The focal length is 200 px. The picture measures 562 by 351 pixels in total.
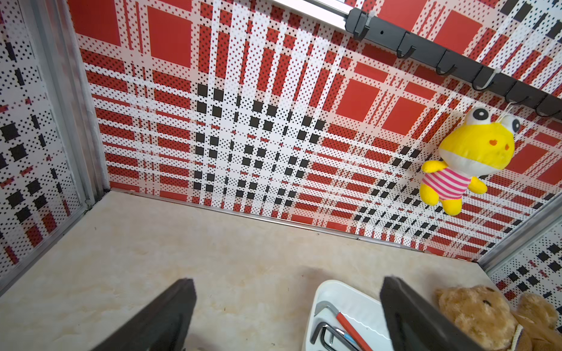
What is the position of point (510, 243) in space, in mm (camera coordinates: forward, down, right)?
(642, 208, 750)

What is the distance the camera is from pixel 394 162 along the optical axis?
511 mm

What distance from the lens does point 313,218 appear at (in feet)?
2.038

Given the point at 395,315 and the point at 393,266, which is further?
the point at 393,266

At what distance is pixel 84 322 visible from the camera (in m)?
0.301

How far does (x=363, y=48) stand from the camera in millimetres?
363

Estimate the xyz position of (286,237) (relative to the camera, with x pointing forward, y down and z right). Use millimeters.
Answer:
(533, 151, 16)

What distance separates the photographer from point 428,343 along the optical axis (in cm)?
6.6

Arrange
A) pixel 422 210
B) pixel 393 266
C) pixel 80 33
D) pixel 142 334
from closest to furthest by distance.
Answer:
pixel 142 334, pixel 80 33, pixel 393 266, pixel 422 210

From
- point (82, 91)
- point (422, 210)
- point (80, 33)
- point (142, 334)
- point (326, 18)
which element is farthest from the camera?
point (422, 210)

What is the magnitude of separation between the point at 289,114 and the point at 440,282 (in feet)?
2.001

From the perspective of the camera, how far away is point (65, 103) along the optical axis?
362 mm

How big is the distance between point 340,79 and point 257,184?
306mm

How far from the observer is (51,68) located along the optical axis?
0.333 meters

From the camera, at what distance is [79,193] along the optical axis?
462mm

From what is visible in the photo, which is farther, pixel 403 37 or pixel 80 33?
pixel 80 33

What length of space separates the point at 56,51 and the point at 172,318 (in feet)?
1.500

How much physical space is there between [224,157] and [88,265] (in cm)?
30.2

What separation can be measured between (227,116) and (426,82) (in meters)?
0.412

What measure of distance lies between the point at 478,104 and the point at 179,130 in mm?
653

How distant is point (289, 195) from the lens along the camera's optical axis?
0.567m

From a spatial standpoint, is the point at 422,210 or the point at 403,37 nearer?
the point at 403,37

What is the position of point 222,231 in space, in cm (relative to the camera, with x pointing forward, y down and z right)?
(48.8, 12.6, -14.0)
